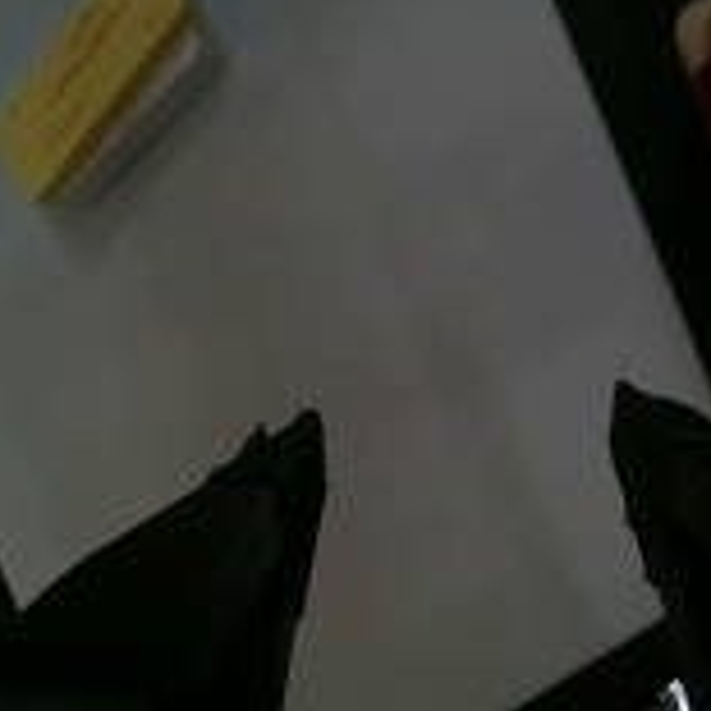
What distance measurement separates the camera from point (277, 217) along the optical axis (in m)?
0.277

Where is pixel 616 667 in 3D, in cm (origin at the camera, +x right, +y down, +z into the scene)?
(9.7, 8.7, 25.8)

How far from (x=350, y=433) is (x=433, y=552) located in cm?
4.6

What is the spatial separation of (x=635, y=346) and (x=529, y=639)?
9.0cm

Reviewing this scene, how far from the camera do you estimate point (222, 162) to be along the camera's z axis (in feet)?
0.921

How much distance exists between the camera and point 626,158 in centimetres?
24.7

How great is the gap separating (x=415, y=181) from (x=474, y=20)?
0.157 ft

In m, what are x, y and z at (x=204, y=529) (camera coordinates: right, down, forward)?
(-0.020, 0.018, 0.100)

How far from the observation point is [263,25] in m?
0.273

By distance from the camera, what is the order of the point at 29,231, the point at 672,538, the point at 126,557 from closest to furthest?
the point at 126,557, the point at 672,538, the point at 29,231

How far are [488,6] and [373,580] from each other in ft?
0.540

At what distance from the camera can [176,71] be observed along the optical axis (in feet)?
0.841

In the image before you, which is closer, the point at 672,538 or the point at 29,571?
the point at 672,538

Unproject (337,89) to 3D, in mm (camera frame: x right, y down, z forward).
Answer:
(-6, -74, 268)

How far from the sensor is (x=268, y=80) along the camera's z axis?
27.4 cm

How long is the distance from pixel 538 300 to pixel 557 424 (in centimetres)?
3.4

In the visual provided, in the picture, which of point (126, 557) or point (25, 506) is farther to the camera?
point (25, 506)

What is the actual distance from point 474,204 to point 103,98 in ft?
0.427

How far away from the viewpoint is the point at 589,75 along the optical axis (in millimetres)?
249

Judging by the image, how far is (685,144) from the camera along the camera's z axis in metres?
0.242

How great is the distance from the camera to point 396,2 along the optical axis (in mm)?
261

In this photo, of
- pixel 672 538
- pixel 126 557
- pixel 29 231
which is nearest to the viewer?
pixel 126 557

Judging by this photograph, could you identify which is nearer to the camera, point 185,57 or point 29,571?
point 185,57
